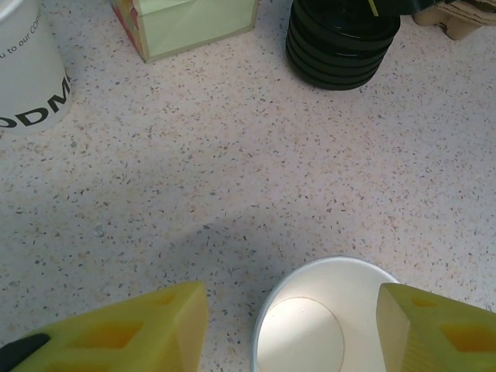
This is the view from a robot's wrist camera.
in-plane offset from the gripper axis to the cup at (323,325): right 0.9 inches, down 5.3 inches
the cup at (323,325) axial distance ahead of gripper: 4.0 inches
